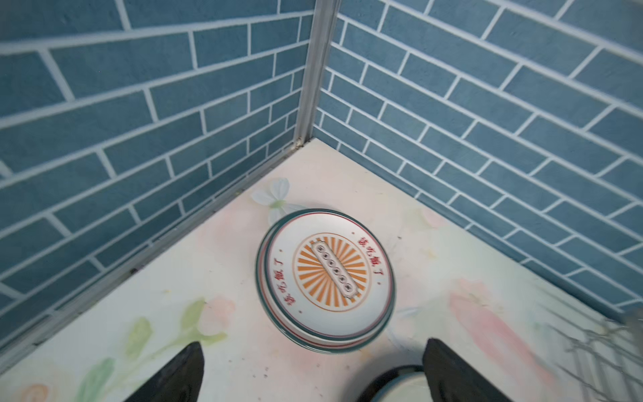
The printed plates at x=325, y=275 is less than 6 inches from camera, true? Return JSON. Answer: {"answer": false}
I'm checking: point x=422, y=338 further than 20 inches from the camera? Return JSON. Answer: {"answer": false}
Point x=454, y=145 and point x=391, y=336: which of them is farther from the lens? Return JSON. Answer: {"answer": "point x=454, y=145"}
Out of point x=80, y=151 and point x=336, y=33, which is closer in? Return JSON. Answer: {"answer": "point x=80, y=151"}
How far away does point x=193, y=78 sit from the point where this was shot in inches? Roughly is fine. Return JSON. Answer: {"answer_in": 11}
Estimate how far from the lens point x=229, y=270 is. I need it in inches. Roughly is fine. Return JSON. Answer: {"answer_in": 12}
